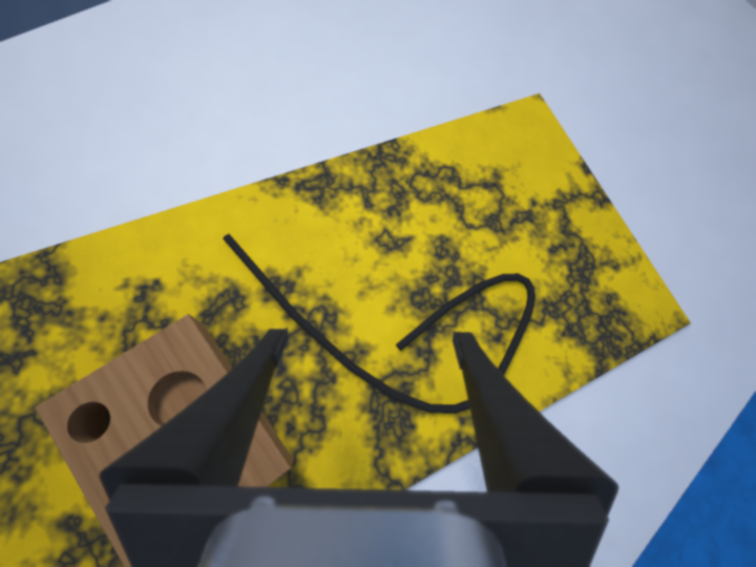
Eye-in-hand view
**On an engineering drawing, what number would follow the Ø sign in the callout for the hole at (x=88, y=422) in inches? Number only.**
0.7

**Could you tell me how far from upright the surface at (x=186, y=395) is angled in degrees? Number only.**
90

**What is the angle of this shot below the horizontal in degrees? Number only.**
71

